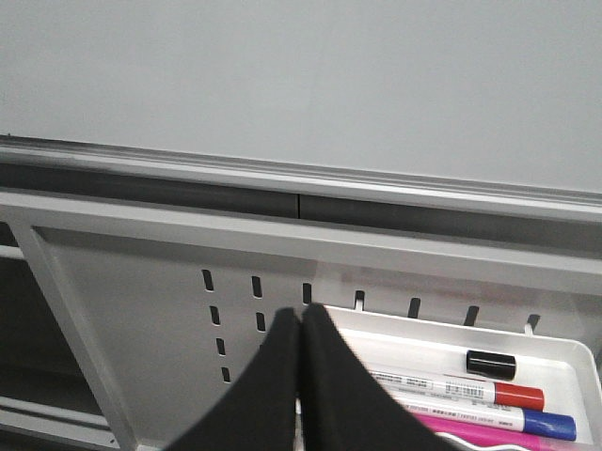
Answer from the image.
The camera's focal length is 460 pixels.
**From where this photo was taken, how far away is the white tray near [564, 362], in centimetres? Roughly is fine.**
About 32 cm.

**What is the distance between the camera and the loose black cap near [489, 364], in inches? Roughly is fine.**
About 13 in.

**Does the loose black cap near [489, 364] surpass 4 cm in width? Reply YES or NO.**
NO.

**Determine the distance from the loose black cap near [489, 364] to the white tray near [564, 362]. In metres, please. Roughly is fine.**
About 0.05 m.

